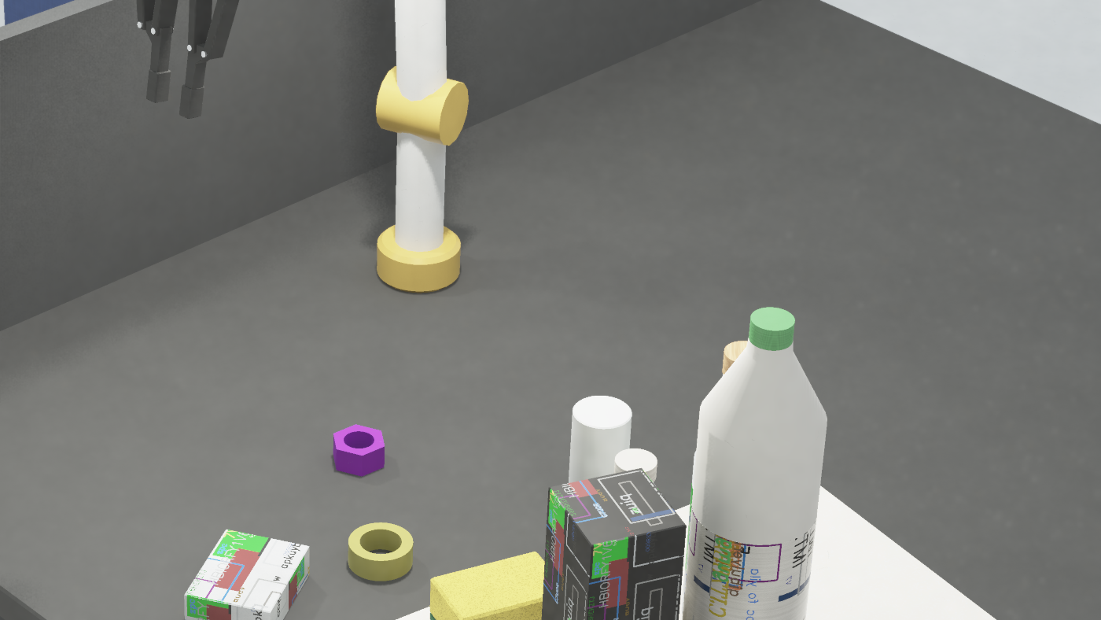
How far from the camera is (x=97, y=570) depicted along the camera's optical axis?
2305mm

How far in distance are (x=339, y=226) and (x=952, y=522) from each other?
0.66 meters

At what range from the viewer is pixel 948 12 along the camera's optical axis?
5264 mm

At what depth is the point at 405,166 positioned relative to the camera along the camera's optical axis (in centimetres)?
261.8

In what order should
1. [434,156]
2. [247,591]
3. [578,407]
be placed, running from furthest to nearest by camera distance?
[434,156] > [578,407] > [247,591]

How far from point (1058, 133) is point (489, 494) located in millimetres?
839

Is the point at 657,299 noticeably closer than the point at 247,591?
No

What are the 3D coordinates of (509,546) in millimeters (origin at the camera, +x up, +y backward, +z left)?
(-182, -2355, 32)

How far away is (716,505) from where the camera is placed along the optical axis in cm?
210.4

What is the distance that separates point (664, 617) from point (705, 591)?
0.221 ft

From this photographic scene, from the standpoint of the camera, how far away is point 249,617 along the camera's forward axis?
2.23 metres

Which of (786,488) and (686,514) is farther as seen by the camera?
(686,514)

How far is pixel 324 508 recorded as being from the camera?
2.39 meters

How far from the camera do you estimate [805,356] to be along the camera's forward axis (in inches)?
102.56

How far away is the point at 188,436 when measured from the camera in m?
2.46

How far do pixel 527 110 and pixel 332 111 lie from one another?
0.840 feet

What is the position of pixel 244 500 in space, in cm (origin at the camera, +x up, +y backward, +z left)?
(-14.9, -239.1, 24.0)
